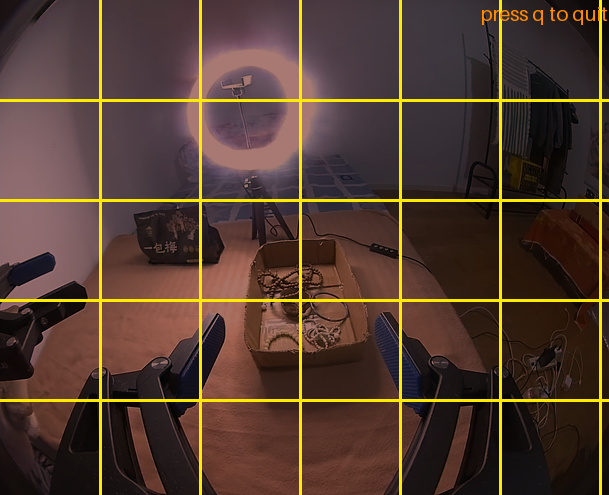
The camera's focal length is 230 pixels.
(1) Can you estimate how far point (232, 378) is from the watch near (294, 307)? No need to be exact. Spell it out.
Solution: Sixteen centimetres
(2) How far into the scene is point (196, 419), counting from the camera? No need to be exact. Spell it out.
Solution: Twenty-five centimetres
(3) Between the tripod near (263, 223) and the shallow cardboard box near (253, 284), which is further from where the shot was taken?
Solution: The tripod
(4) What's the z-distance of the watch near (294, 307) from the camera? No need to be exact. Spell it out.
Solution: Thirty-nine centimetres
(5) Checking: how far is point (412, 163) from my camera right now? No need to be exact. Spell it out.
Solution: One hundred sixty-seven centimetres
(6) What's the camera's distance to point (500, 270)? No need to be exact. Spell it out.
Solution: Ninety centimetres
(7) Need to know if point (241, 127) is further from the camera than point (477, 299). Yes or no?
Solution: Yes
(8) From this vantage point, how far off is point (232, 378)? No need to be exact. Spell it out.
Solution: Thirty-one centimetres
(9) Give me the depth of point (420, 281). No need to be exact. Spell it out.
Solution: Forty-five centimetres
